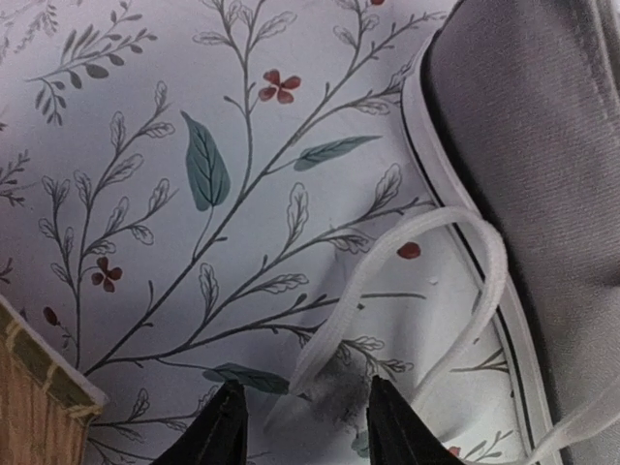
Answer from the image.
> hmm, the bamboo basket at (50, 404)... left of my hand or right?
Left.
